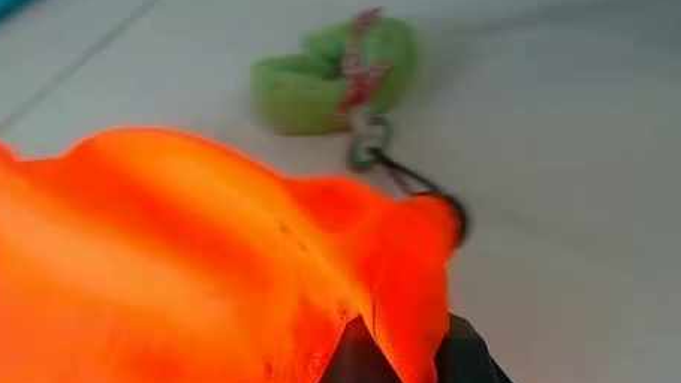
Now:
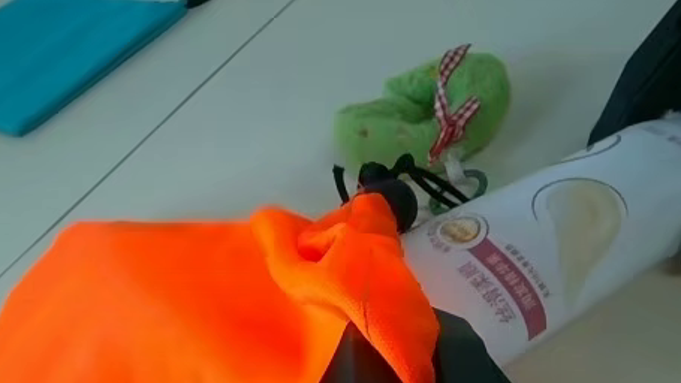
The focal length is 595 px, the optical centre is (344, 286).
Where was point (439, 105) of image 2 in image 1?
[348, 64]
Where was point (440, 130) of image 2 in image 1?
[349, 88]
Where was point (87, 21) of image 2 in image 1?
out of view
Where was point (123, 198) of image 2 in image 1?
[34, 138]
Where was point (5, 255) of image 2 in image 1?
out of view
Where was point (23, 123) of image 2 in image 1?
out of view
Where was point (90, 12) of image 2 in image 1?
out of view
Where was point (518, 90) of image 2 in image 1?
[428, 55]
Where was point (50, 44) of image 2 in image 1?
out of view
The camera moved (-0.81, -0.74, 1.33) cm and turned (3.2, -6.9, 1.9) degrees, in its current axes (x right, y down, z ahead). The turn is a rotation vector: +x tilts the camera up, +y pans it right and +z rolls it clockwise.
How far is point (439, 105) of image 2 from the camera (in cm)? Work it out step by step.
Same point in image 1: (348, 64)
Lens distortion: small
Corrected for the turn = (348, 64) rotated by (-3.2, 6.9, -1.9) degrees = (413, 98)
Disparity in x = 413 - 439 = -26 px
Pixels from centre = 413 - 344 = 69 px
Depth = (focal length × move right - pixels from centre × move ahead) / disparity = (595 × (-0.81) - 69 × 1.33) / (-26) = (-481.95 - 91.77) / (-26) = -573.72 / (-26) = 22.1 cm
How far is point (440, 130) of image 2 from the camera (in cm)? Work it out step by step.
Same point in image 1: (349, 88)
Lens distortion: small
Corrected for the turn = (349, 88) rotated by (-3.2, 6.9, -1.9) degrees = (414, 122)
Disparity in x = 414 - 440 = -26 px
Pixels from centre = 414 - 344 = 70 px
Depth = (focal length × move right - pixels from centre × move ahead) / disparity = (595 × (-0.81) - 70 × 1.33) / (-26) = (-481.95 - 93.1) / (-26) = -575.05 / (-26) = 22.1 cm
